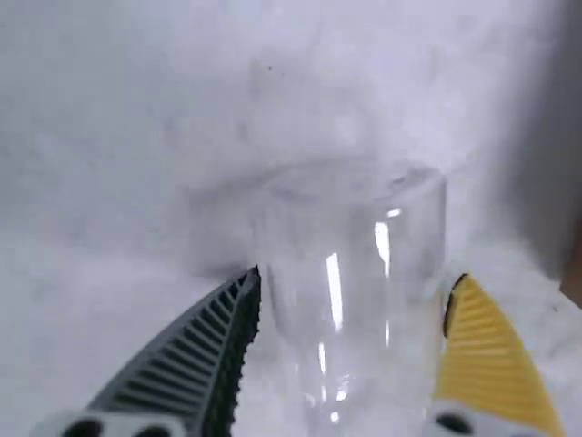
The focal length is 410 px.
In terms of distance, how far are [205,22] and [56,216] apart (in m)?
0.070

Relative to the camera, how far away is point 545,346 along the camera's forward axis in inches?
5.40

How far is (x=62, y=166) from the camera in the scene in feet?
0.387

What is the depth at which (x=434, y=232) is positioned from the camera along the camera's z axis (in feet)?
0.401

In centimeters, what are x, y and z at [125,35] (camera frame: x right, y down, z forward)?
(-4.4, -4.9, 11.0)

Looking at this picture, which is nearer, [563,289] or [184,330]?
[184,330]

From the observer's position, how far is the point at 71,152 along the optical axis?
0.117 m

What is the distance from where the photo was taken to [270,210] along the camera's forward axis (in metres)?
0.118

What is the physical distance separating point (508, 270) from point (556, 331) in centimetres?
2.9

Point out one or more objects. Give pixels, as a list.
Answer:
- clear bottle [349,228]

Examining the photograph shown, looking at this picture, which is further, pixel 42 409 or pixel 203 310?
pixel 42 409

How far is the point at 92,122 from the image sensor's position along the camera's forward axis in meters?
0.115

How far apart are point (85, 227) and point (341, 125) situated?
81 mm

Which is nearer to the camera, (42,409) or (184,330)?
(184,330)

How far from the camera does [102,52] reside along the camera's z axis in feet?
0.364

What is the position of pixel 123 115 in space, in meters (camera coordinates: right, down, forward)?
(-0.047, -0.029, 0.115)

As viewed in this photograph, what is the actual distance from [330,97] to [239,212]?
4.2 cm

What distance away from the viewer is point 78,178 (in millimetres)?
119
